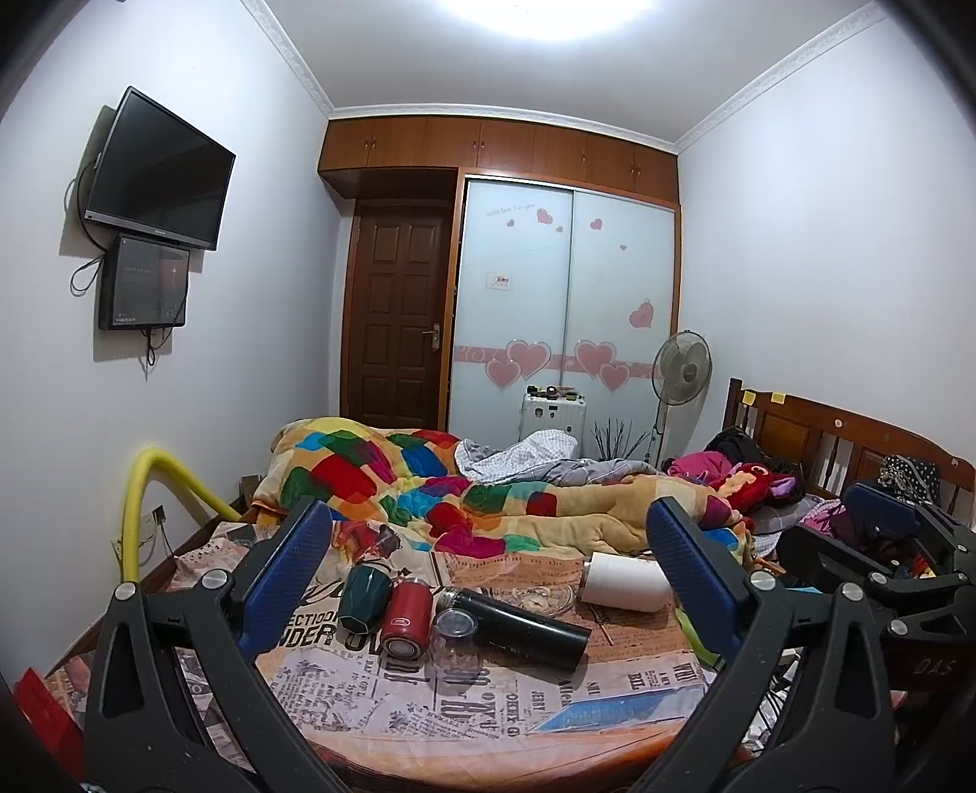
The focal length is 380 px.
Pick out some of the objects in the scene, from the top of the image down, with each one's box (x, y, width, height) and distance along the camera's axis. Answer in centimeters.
1. brown wooden door: [422, 116, 59, 52]; 208.2 cm
2. brown wooden door: [368, 116, 58, 51]; 206.4 cm
3. brown wooden door: [318, 118, 57, 53]; 204.4 cm
4. brown wooden door: [478, 120, 58, 53]; 210.0 cm
5. brown wooden door: [531, 125, 55, 56]; 212.0 cm
6. brown wooden door: [586, 134, 49, 58]; 213.9 cm
7. brown wooden door: [634, 145, 45, 58]; 216.7 cm
8. white sliding wardrobe: [448, 178, 227, 278]; 230.6 cm
9. brown wooden door: [343, 207, 108, 222]; 287.2 cm
10. electric standing fan: [652, 331, 60, 134]; 185.8 cm
11. colorful patchwork blanket: [254, 417, 496, 144]; 111.2 cm
12. white cylindrical bottle: [578, 553, 94, 59]; 47.5 cm
13. dark green tumbler: [337, 563, 56, 71]; 44.8 cm
14. red tumbler: [381, 576, 52, 84]; 38.9 cm
15. black thermos bottle: [437, 587, 153, 84]; 38.5 cm
16. clear glass jar: [428, 608, 53, 75]; 35.6 cm

